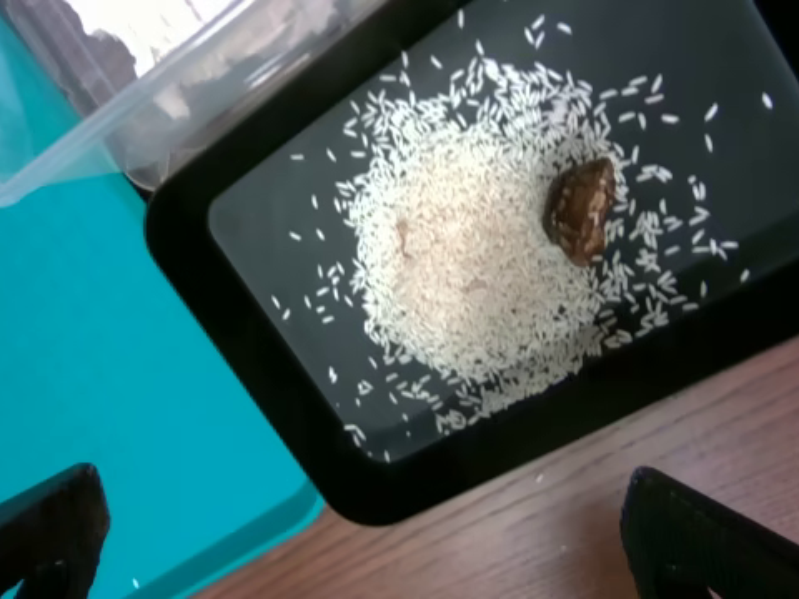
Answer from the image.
the black tray at (375, 491) ahead of fingertips along the gripper's axis: 137 millimeters
the black tray at (375, 491) side-to-side offset from the fingertips: 6 millimeters to the right
